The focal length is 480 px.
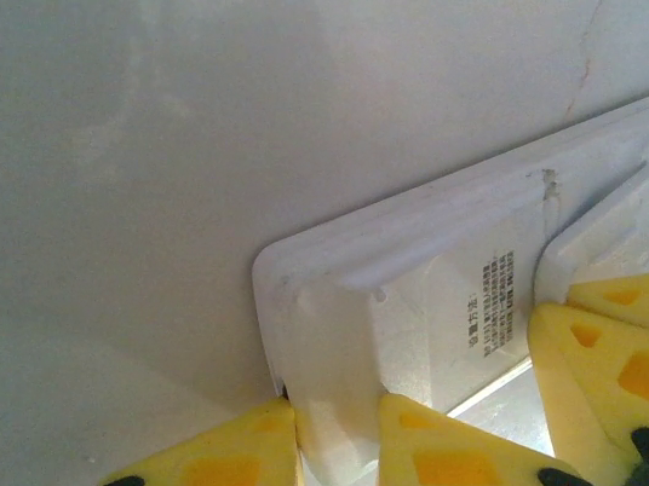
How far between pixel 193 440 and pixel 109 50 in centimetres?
5.8

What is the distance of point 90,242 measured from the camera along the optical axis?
2.68 inches

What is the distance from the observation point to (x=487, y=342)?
3.94 inches

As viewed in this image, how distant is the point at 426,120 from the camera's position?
0.304 feet

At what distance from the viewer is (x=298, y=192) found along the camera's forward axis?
8.3 centimetres

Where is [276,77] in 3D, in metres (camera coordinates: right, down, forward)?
(-0.007, -0.026, 0.075)

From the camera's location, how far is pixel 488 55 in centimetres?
9.6

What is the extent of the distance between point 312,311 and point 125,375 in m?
0.03

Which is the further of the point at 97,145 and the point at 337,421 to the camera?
the point at 337,421

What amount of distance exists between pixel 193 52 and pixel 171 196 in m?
0.02

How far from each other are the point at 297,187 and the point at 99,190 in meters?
0.03

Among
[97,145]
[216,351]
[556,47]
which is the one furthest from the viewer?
[556,47]

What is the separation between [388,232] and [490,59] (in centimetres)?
4.5

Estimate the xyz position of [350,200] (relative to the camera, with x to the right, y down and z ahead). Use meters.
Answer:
(0.005, -0.008, 0.089)

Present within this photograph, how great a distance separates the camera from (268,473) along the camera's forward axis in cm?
6.5

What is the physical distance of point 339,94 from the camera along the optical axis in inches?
3.20

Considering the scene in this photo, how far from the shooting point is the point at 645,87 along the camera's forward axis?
0.13 metres

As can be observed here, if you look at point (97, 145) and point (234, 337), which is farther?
point (234, 337)

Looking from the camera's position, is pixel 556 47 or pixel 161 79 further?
pixel 556 47

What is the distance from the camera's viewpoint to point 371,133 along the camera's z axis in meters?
0.09

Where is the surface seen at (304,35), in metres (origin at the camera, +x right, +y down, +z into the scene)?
(-0.003, -0.033, 0.075)

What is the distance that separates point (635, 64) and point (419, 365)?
0.10 meters

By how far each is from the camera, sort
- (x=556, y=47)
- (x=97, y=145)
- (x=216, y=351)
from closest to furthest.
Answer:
(x=97, y=145), (x=216, y=351), (x=556, y=47)
